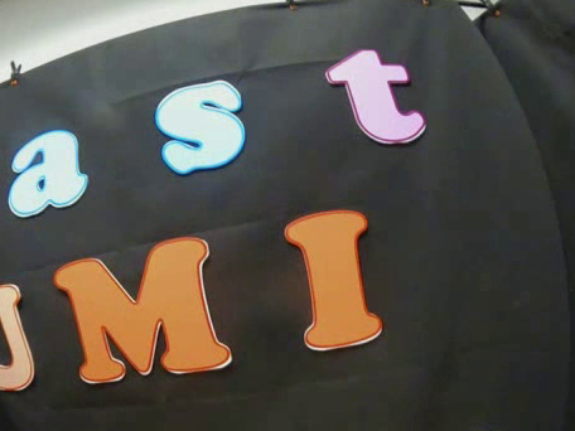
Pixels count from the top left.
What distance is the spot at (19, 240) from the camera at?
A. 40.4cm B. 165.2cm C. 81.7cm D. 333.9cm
C
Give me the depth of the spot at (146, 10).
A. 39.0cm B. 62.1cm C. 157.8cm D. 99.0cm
D
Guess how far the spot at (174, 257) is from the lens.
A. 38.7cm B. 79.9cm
B
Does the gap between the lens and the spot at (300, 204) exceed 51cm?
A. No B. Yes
B
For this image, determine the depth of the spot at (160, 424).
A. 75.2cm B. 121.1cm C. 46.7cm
A
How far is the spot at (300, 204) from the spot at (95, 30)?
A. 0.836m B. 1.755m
A
